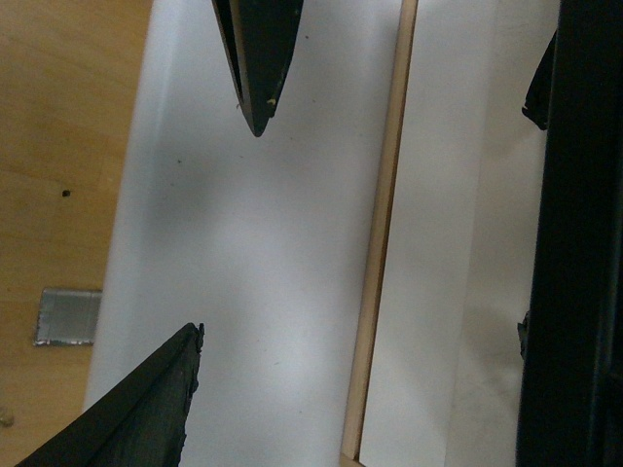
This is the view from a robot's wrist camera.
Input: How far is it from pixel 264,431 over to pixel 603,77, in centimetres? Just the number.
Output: 21.7
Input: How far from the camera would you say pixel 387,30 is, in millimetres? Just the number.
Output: 267
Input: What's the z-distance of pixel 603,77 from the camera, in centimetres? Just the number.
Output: 7.2
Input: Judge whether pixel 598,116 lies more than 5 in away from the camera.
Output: Nope.
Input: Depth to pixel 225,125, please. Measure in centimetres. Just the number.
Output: 20.0
